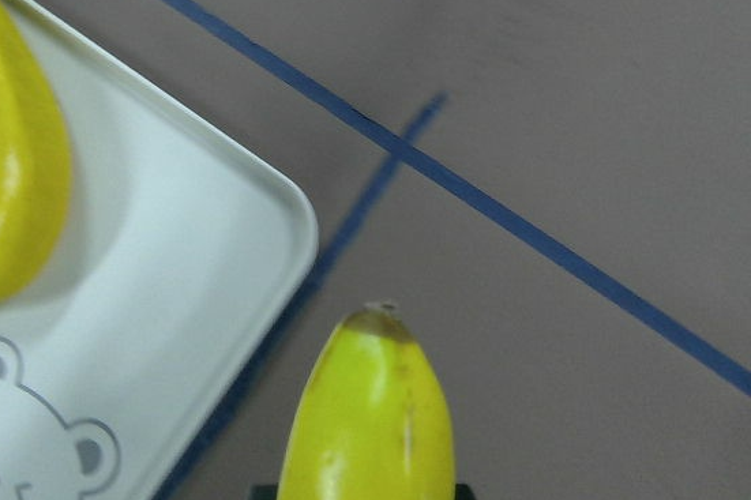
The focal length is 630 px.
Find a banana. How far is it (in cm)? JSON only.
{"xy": [371, 442], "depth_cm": 14.3}
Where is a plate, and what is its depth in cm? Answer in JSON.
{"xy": [67, 394], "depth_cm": 30.8}
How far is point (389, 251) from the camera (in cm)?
32.2
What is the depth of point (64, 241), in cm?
32.4
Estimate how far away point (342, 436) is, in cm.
14.7
